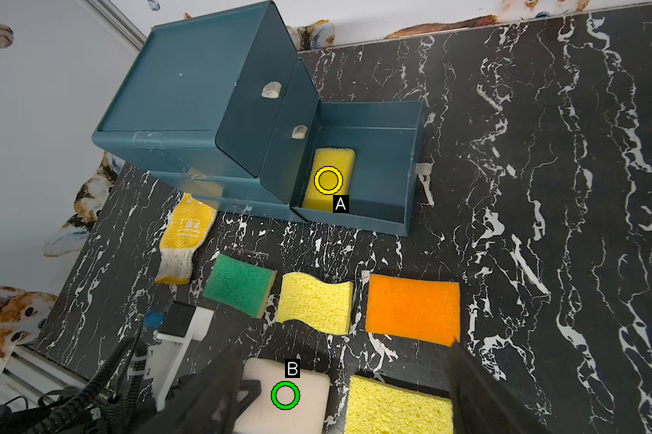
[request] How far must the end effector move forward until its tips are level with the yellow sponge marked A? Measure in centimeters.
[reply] 34.7 centimeters.
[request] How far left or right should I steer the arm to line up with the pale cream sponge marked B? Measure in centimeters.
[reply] 7.5 centimeters to the left.
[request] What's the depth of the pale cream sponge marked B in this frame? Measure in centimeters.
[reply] 32.4 centimeters.
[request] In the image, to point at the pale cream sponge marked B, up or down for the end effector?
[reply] Down.
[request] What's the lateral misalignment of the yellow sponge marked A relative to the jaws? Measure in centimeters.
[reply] 3.1 centimeters to the left.
